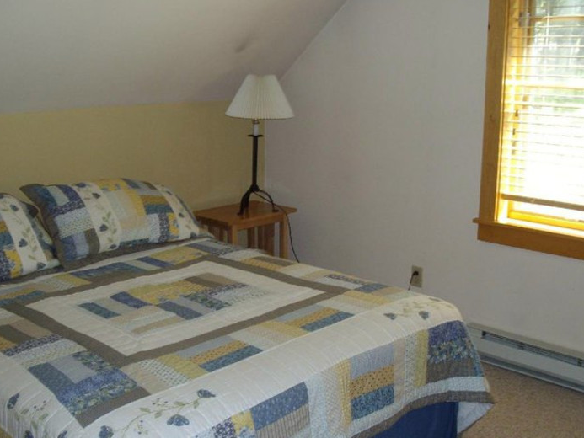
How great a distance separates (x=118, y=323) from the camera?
2.35 m

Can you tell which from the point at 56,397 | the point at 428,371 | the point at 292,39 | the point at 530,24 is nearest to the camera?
the point at 56,397

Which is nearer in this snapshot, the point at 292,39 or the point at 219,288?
the point at 219,288

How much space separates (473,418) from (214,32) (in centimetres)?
207

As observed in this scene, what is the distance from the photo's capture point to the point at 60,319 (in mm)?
2383

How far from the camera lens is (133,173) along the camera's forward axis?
3729 millimetres

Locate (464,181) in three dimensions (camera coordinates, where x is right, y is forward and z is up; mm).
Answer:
(831, 3523, 180)

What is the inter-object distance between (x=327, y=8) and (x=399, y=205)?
109 cm

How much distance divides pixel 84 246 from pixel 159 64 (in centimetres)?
101

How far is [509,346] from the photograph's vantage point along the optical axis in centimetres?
333

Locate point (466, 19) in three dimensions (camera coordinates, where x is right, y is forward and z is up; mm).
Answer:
(805, 3380, 920)

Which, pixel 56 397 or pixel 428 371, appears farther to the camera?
pixel 428 371

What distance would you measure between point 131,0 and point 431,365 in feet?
6.00

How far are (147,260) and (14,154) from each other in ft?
2.67

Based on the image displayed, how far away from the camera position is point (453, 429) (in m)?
2.56

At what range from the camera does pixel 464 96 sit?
3449mm

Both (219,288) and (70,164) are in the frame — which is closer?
(219,288)

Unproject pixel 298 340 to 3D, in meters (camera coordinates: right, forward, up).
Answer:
(0.02, 2.19, -0.36)

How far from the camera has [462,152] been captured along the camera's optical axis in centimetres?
351

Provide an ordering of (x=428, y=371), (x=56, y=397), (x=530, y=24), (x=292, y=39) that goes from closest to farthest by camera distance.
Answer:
(x=56, y=397)
(x=428, y=371)
(x=530, y=24)
(x=292, y=39)

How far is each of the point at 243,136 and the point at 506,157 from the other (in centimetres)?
157

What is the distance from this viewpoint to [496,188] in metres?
3.39

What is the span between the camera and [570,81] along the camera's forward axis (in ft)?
10.2
